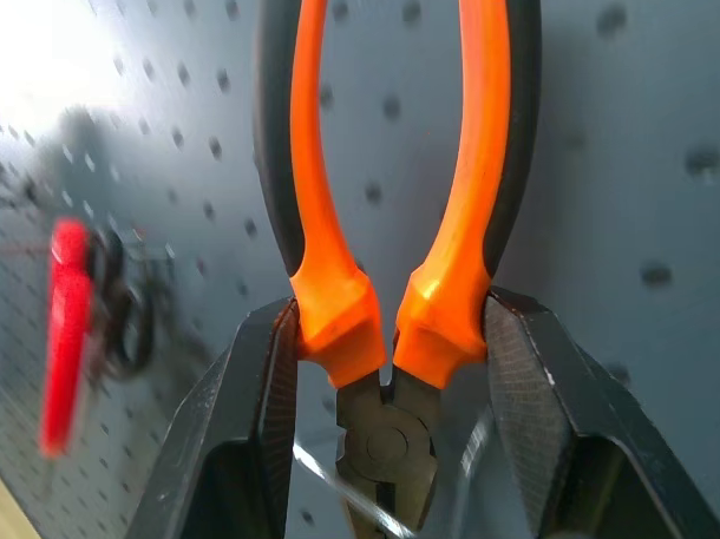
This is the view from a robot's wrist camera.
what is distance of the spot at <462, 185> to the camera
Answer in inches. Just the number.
3.2
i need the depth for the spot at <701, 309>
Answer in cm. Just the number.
10.1
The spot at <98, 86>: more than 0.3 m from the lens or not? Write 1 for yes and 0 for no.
0
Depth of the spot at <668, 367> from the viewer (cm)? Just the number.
10.6
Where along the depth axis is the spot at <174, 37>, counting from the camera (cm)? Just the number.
17.3
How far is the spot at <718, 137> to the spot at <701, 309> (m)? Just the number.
0.036
